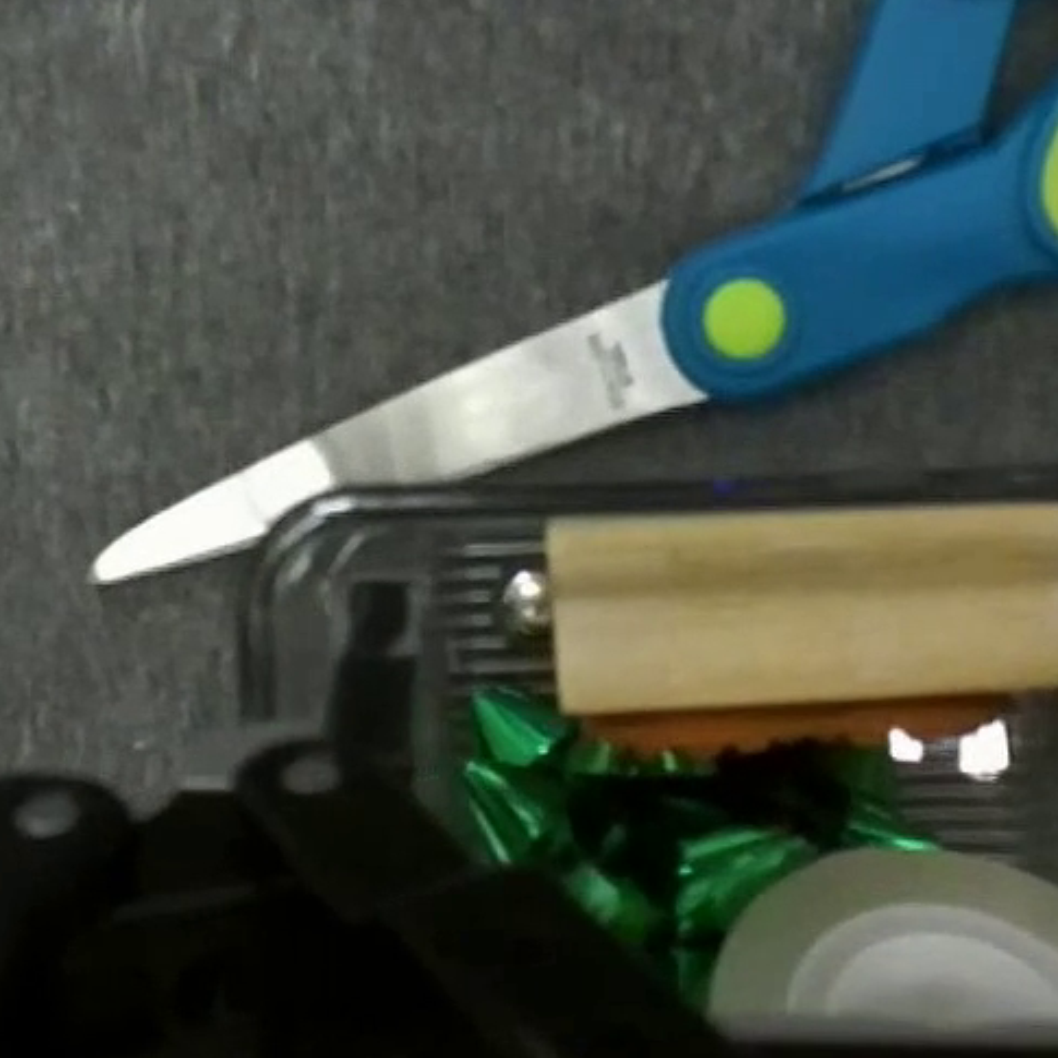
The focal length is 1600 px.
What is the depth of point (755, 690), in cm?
16.2
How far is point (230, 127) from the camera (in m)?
0.210
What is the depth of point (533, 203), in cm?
20.8
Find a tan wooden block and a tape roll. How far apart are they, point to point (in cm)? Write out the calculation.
Tan wooden block: pixel (812, 609), depth: about 16.2 cm
Tape roll: pixel (952, 954), depth: about 17.4 cm
Difference in the image plane: about 4.2 cm
Depth difference = 17.4 - 16.2 = 1.2 cm
Total distance = sqrt(difference in the image plane^2 + depth difference^2) = sqrt(4.2^2 + 1.2^2) = 4.4 cm
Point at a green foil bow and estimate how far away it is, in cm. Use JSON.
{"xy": [690, 854], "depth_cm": 19.4}
